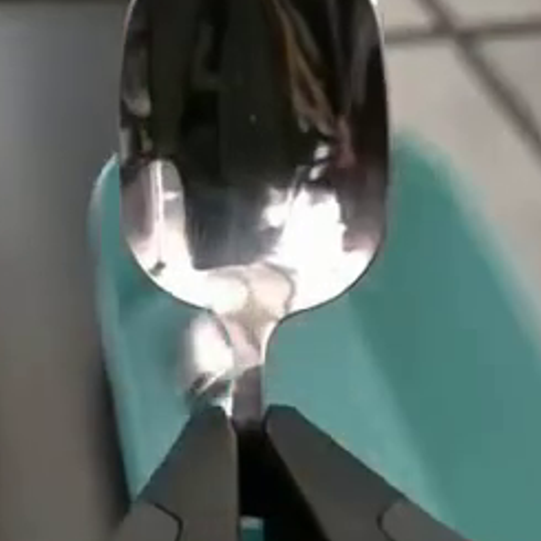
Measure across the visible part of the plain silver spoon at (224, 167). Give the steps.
Actual span ≈ 3.7 cm
Opposite edges: (120, 167), (387, 167)
Span in pixels = 387 - 120 = 267 px
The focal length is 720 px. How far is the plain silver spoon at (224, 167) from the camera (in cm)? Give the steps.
Depth = focal length × actual span / span in pixels = 720 × 3.7 / 267 = 10.0 cm
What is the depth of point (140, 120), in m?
0.099
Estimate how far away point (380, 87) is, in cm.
9.7
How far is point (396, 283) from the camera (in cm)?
41.0
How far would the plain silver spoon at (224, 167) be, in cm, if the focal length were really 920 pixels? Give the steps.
Depth = focal length × actual span / span in pixels = 920 × 3.7 / 267 = 12.7 cm
